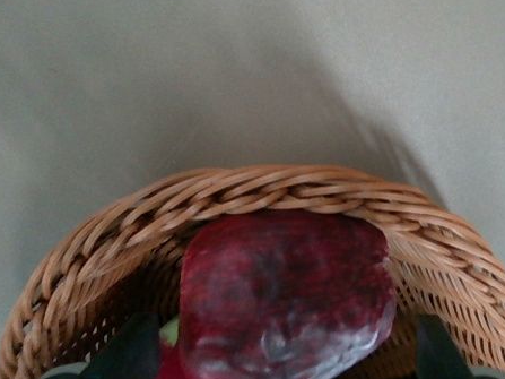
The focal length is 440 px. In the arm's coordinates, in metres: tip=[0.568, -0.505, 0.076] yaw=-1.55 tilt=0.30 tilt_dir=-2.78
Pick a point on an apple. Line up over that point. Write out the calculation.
Apple: at (285, 301)
Spot straight below the gripper: (287, 339)
Gap right in the image ≈ -0.001 m
Gap up in the image ≈ 0.022 m
Image right, in the arm's axes = (cos(yaw), sin(yaw)) = (cos(-1.55), sin(-1.55)) = (0.021, -1.000)
Image up, in the arm's axes = (-sin(yaw), cos(yaw)) = (1.000, 0.021)
Move = gap right × image right + gap up × image up = -0.001 × (0.021, -1.000) + 0.022 × (1.000, 0.021) = (0.022, 0.001) m
New position = tip + move = (0.568, -0.505) + (0.022, 0.001) = (0.590, -0.504) m
Distance to move = √(0.022² + 0.001²) = 0.022 m
Already lined up (within 0.02 m)? 0.022 ≥ 0.02, so no
